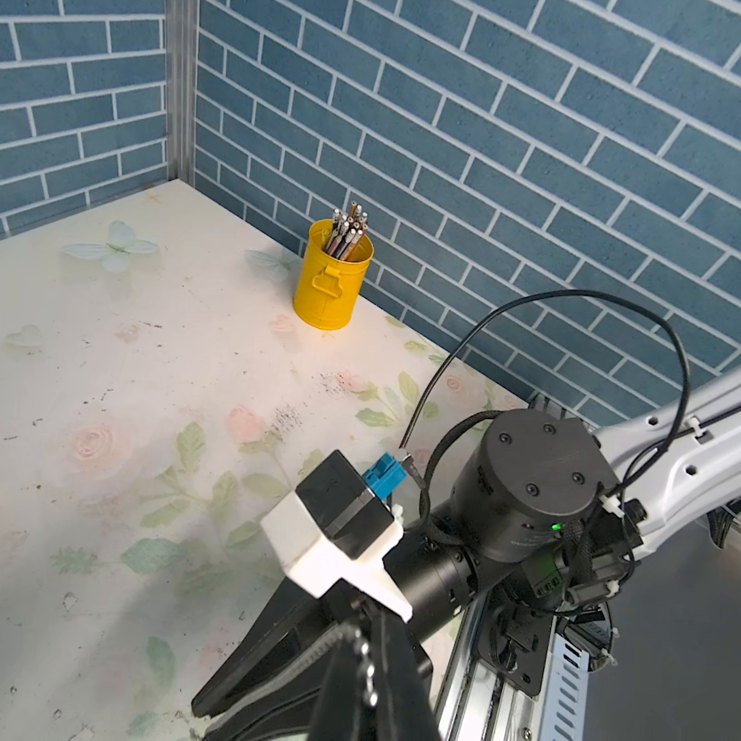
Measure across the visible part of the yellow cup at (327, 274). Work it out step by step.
Actual size ≈ 8.3 cm
Opposite edges: (302, 266), (360, 286)
Apparent size = √((360 − 302)² + (286 − 266)²) = 61 px
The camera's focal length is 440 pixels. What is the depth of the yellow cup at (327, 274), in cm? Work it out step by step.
Depth = focal length × actual size / apparent size = 440 × 8.3 / 61 = 59.9 cm
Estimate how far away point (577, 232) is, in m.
0.568
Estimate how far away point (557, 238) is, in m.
0.582
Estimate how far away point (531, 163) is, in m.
0.552
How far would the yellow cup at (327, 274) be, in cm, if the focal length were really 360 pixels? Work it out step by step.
Depth = focal length × actual size / apparent size = 360 × 8.3 / 61 = 49.0 cm
